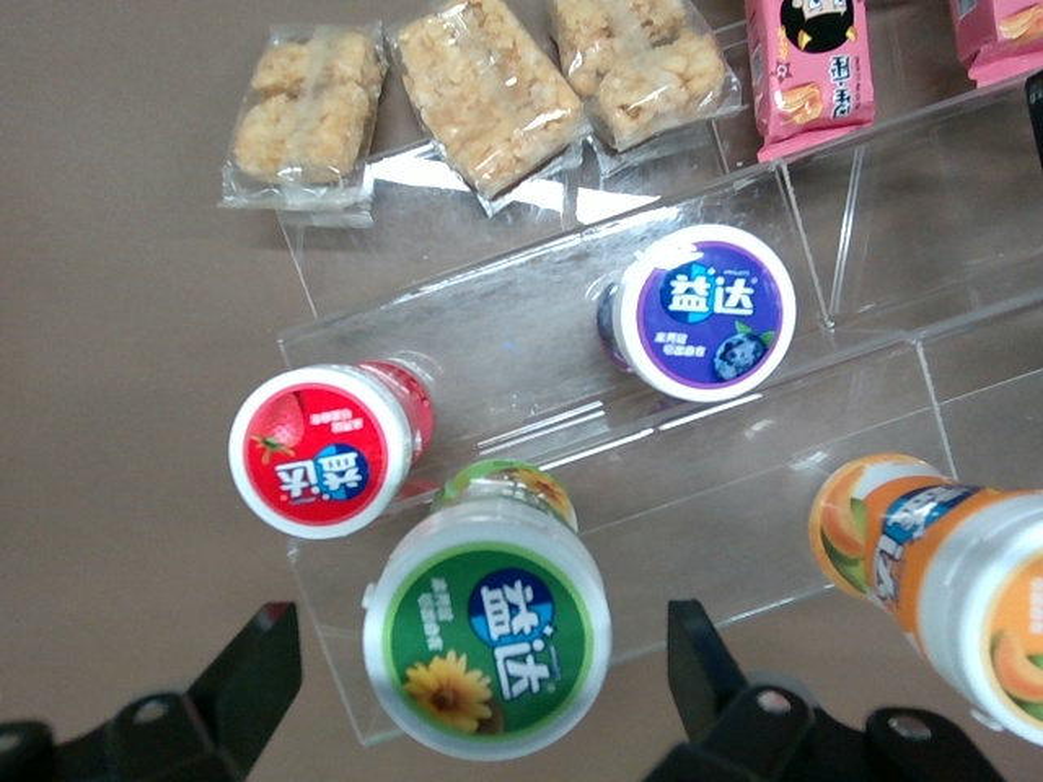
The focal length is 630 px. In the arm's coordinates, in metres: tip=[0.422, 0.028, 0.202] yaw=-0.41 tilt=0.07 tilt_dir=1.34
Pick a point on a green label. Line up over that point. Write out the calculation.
Green label: at (486, 634)
Going straight down, the gripper lands at: (489, 607)
Gap right in the picture ≈ 0.002 m
Gap up in the picture ≈ 0.003 m
Picture right, in the arm's axes = (cos(yaw), sin(yaw)) = (cos(-0.41), sin(-0.41)) = (0.917, -0.399)
Picture up, in the arm's axes = (-sin(yaw), cos(yaw)) = (0.399, 0.917)
Move = gap right × picture right + gap up × picture up = 0.002 × (0.917, -0.399) + 0.003 × (0.399, 0.917) = (0.003, 0.002) m
Target = tip + move = (0.422, 0.028) + (0.003, 0.002) = (0.425, 0.030) m
Length of the move = √(0.003² + 0.002²) = 0.004 m
Lined up before the move (within 0.02 m)? 0.004 < 0.02, so yes
